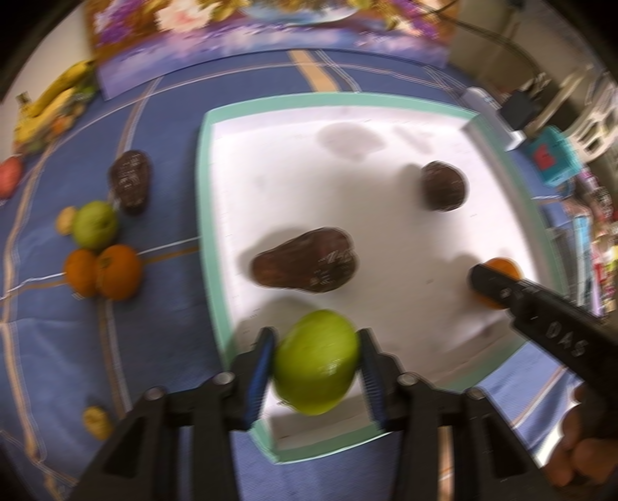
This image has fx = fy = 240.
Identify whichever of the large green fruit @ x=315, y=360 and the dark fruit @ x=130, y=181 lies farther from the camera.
dark fruit

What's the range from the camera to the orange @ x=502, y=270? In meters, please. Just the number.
0.124

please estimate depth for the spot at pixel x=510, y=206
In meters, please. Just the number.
0.182

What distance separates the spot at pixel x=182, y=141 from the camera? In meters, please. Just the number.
0.159

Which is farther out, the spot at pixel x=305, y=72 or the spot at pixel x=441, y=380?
spot at pixel x=305, y=72

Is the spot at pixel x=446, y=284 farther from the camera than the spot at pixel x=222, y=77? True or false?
False

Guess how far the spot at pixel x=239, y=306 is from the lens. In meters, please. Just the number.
0.129

